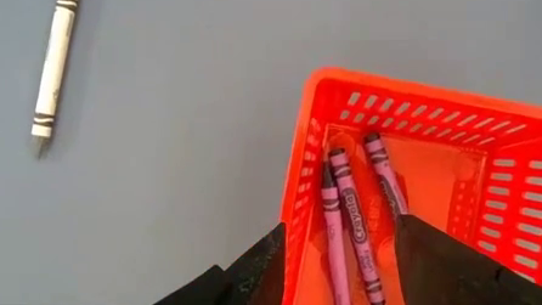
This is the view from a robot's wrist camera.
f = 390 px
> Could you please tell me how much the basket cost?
I can't tell the basket's price from the photo.
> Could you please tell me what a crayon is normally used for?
Drawing and colouring
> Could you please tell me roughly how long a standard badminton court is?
About 13.4 metres
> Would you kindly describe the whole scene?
A red-orange plastic basket with slotted sides sits on a grey surface, with some pinkish crayons inside it. A whitish crayon lies outside the basket at the upper left. Dark gripper fingers show at the bottom edge of the view.
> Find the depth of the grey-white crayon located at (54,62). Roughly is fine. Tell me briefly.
About 21 centimeters from the camera.
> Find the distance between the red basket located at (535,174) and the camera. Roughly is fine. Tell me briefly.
Around 16 centimeters.
